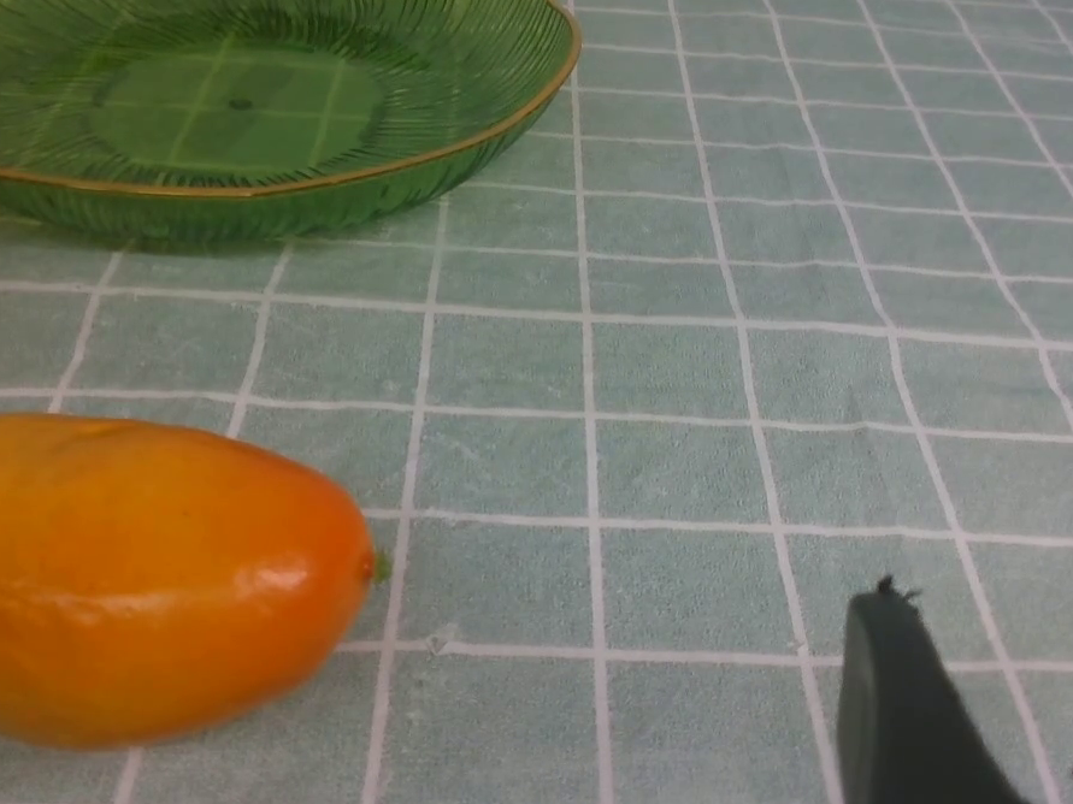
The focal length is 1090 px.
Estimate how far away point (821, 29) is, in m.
0.51
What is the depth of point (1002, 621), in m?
0.26
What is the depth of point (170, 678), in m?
0.19
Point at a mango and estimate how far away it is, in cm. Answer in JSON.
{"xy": [65, 578], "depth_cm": 18.8}
